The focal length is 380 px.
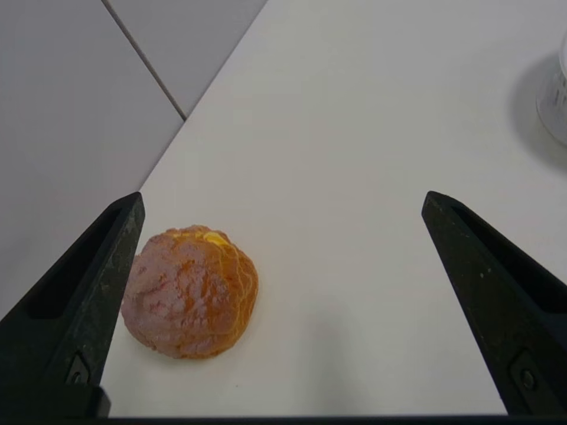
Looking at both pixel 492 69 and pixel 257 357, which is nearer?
pixel 257 357

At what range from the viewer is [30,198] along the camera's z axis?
0.707 ft

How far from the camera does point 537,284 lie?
87mm

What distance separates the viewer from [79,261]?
0.280ft

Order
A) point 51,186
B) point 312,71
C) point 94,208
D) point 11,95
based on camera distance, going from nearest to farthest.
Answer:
1. point 11,95
2. point 51,186
3. point 94,208
4. point 312,71

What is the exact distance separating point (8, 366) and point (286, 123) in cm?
26.5

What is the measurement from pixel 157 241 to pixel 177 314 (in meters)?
0.043

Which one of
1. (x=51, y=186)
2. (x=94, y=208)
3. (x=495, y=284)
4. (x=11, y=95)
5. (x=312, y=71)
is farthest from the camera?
(x=312, y=71)

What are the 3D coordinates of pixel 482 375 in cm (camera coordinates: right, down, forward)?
(9.8, 8.1, 19.6)

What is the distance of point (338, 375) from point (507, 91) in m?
0.218

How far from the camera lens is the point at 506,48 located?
0.287 metres

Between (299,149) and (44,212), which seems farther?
(299,149)

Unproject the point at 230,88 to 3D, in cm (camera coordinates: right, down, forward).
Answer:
(-4.7, -11.0, 33.5)

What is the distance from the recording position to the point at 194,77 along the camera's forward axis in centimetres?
31.5

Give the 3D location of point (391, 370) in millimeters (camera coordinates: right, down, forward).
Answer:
(56, 84, 205)

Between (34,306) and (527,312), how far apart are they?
9.9 cm

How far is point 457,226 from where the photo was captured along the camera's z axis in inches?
4.17

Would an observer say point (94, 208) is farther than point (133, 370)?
Yes

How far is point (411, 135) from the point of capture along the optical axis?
271mm

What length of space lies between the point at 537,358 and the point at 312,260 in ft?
0.559

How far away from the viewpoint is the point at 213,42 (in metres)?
0.324

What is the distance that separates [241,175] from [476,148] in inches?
6.29

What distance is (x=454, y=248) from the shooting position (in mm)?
108
